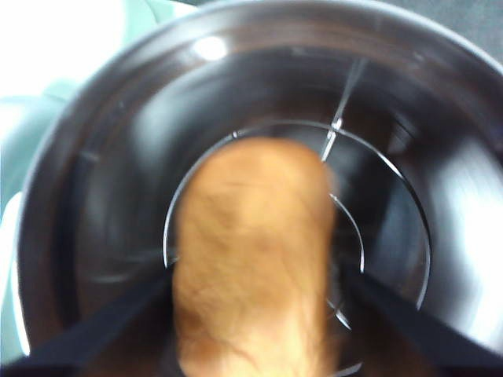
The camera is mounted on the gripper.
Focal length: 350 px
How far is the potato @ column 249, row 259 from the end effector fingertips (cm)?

3.4

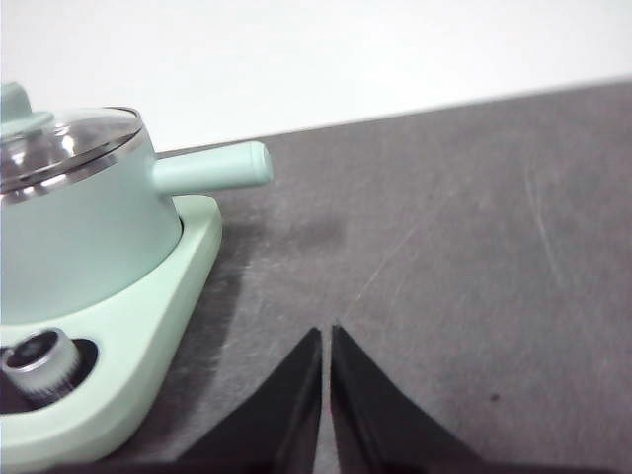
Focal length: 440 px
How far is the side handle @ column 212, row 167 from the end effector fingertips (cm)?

21.1

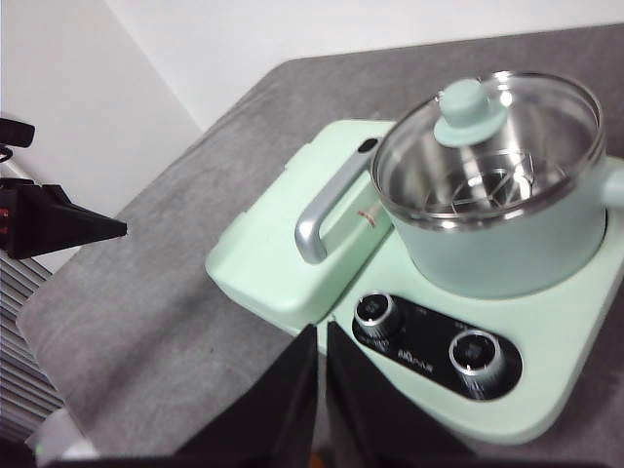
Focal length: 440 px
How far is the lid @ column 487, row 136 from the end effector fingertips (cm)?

21.6

